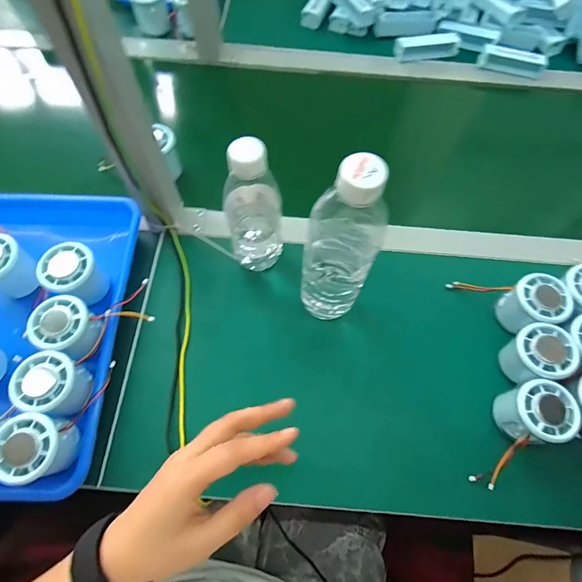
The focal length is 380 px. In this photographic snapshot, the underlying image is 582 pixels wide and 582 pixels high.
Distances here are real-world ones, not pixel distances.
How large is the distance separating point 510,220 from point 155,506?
104.3 centimetres

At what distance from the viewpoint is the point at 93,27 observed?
0.265m

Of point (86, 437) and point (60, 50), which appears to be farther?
point (86, 437)

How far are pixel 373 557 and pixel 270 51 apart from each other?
0.815m

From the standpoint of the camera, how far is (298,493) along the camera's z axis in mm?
384

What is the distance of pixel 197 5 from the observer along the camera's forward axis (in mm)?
568

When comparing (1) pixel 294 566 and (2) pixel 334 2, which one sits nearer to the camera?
(1) pixel 294 566

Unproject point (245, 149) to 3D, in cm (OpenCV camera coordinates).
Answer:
(-3.9, -12.2, 32.7)

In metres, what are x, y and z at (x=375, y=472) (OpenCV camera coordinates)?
(0.091, 0.195, 0.407)

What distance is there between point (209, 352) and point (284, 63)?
542mm

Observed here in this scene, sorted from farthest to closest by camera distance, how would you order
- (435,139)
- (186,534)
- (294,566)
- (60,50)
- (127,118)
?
(435,139) → (294,566) → (127,118) → (60,50) → (186,534)

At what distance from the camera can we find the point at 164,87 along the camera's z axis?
1.108 meters

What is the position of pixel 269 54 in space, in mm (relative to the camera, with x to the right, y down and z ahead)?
(-38, -416, 667)

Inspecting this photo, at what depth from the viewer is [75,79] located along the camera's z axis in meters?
0.297

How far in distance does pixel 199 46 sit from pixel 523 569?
2.811ft

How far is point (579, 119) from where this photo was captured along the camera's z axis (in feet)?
2.663

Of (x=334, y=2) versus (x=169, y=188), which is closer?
(x=169, y=188)

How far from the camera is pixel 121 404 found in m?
0.406

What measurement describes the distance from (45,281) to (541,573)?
0.643 m

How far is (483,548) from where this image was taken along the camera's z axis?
0.487m

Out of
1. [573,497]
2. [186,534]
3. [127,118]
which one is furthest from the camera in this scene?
[573,497]

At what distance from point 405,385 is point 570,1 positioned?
0.699m

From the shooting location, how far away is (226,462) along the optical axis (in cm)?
25.0
